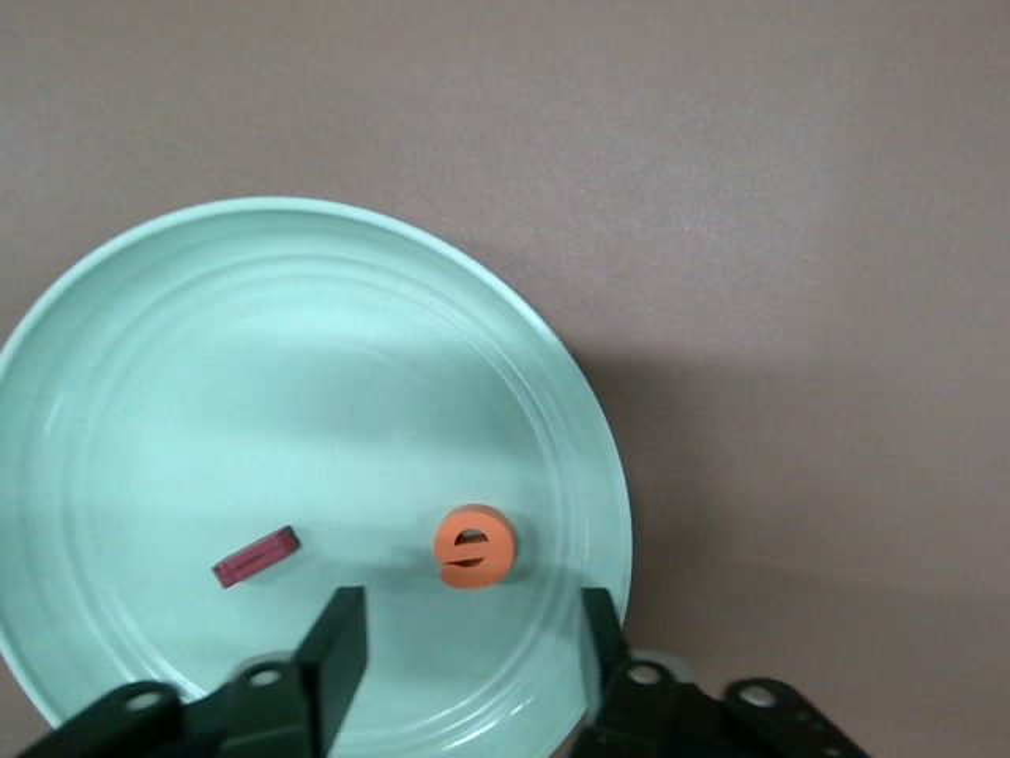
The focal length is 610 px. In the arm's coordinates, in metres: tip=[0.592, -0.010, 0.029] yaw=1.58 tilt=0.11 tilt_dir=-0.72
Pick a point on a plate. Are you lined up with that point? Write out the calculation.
Plate: pixel (250, 367)
Going straight down, the gripper lands at: (483, 572)
Offset right in the image: about -0.073 m
Offset up in the image: about 0.064 m
Image right, in the arm's axes = (cos(yaw), sin(yaw)) = (cos(1.58), sin(1.58)) = (-0.009, 1.000)
Image up, in the arm's axes = (-sin(yaw), cos(yaw)) = (-1.000, -0.009)
Move = offset right * image right + offset up * image up = -0.073 * (-0.009, 1.000) + 0.064 * (-1.000, -0.009) = (-0.063, -0.074) m
New position = tip + move = (0.592, -0.010) + (-0.063, -0.074) = (0.529, -0.084) m
Distance to move = sqrt((-0.063)^2 + (-0.074)^2) = 0.097 m
Lined up (within 0.02 m)? 0.097 >= 0.02, so no
